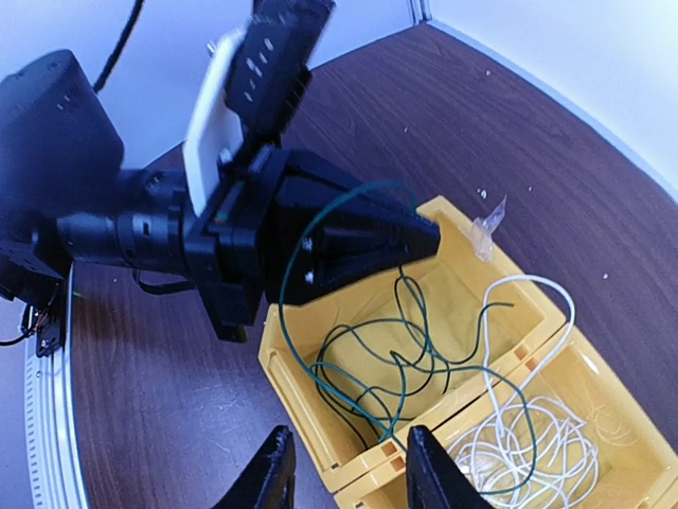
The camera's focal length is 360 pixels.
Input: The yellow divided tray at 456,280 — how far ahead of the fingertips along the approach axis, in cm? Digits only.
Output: 19.0
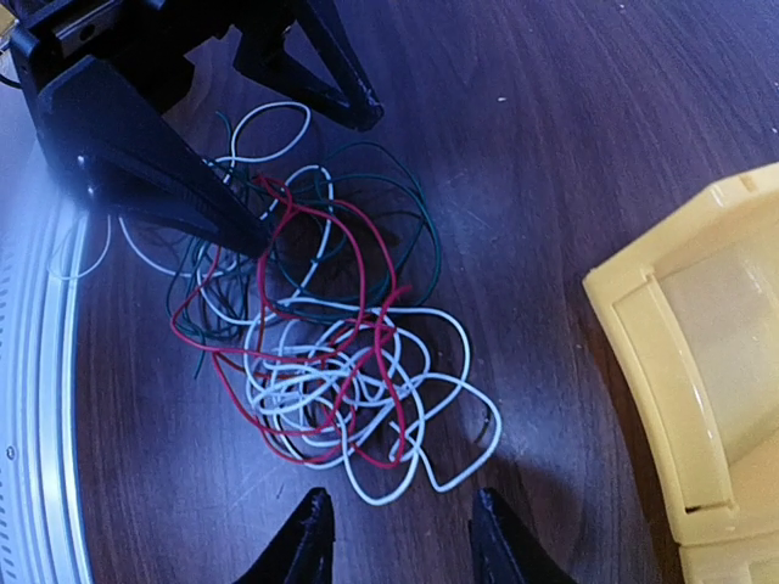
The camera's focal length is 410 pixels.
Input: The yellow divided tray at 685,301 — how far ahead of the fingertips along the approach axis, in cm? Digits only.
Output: 8.7
